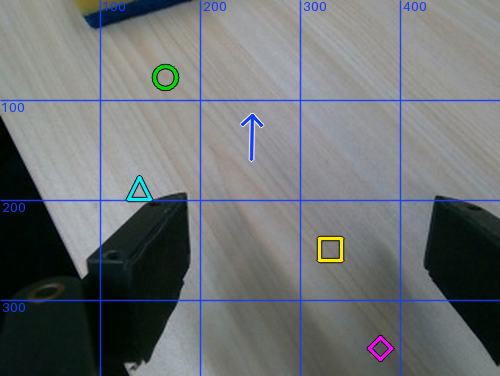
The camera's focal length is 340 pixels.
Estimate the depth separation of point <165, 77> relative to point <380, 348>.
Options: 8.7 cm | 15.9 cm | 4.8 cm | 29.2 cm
4.8 cm
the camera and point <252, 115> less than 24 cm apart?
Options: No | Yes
Yes
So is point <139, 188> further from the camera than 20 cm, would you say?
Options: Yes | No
No
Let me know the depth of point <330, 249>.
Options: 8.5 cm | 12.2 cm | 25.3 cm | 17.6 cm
12.2 cm
